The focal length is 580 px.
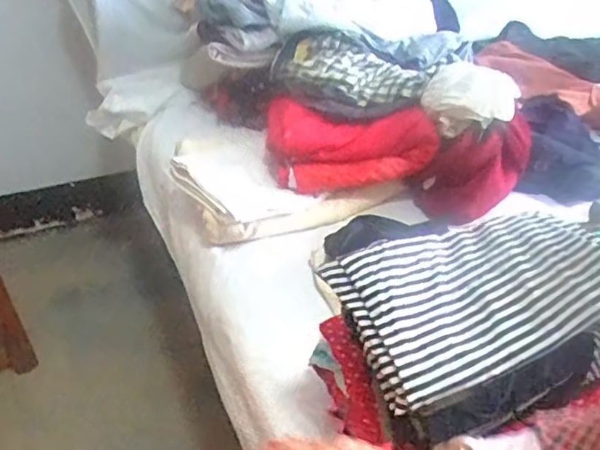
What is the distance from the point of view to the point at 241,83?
4.070 feet

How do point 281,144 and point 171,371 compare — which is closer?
point 281,144

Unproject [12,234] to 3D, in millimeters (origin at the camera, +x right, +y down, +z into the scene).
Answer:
(-881, 30, 1817)

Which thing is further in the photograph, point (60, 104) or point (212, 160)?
point (60, 104)

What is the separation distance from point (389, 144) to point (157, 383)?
0.780 meters

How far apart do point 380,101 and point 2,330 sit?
37.49 inches

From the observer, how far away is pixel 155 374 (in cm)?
136.8

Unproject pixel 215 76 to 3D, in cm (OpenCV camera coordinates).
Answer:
(-18.3, -32.4, 127.6)

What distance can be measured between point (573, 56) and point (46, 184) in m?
1.558

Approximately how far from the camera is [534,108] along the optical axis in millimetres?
1147

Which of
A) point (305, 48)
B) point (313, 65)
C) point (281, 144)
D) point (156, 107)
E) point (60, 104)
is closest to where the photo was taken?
point (281, 144)

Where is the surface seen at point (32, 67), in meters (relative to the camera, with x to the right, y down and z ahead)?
(-0.729, -0.431, 1.612)

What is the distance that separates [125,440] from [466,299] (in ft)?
3.008

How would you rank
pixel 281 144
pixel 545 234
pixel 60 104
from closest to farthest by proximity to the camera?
1. pixel 545 234
2. pixel 281 144
3. pixel 60 104

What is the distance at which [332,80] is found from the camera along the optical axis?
1.067 m

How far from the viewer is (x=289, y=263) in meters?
0.887

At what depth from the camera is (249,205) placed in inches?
42.02

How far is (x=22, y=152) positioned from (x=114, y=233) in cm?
35.1

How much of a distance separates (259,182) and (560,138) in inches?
23.80

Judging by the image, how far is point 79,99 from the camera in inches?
64.46

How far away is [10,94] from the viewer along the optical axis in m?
1.663

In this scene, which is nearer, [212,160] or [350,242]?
[350,242]

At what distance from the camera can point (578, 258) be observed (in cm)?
51.0
